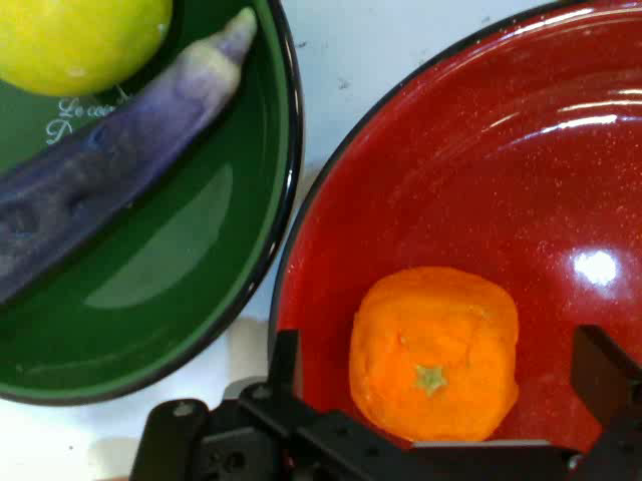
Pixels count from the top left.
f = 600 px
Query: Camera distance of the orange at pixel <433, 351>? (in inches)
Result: 7.6 inches
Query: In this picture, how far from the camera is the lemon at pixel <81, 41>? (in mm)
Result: 209 millimetres
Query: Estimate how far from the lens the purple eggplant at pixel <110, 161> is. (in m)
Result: 0.235 metres
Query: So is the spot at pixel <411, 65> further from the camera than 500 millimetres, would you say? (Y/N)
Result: N
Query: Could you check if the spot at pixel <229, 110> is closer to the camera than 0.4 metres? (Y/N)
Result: Y
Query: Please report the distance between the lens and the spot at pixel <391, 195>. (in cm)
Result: 23.5 centimetres
